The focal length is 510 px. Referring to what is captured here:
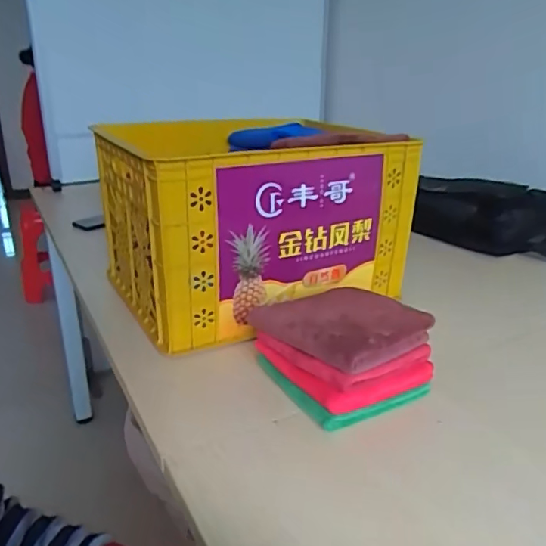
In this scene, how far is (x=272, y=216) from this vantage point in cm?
76.1

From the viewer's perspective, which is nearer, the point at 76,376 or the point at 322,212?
the point at 322,212

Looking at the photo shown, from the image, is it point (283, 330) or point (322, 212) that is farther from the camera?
point (322, 212)

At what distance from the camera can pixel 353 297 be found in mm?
739

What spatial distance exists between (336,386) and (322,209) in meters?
0.326

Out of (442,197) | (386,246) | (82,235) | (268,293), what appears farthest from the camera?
(82,235)

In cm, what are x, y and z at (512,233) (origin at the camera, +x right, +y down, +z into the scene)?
(61.8, -10.3, 132.6)

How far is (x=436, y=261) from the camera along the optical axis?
1213mm

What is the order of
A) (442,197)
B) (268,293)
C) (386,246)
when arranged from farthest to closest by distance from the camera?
(442,197) → (386,246) → (268,293)

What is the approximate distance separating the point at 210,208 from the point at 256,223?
0.077m

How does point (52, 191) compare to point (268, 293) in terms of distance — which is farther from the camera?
point (52, 191)

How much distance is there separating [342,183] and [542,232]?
2.515ft

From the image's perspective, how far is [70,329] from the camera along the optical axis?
1921 mm

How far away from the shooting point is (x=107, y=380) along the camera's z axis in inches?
88.73

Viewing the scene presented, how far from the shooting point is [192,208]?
2.316ft

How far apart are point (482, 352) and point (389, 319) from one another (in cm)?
28.7

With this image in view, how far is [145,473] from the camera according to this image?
136.4 centimetres

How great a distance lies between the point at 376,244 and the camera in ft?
2.846

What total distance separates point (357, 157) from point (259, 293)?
0.872 feet

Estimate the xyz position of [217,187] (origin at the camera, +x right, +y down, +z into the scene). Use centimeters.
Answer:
(-7.7, -11.9, 71.0)

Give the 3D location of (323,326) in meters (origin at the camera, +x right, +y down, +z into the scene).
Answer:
(0.060, 0.064, 0.615)

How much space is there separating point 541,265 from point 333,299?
0.708m

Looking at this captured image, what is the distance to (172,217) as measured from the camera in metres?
0.699
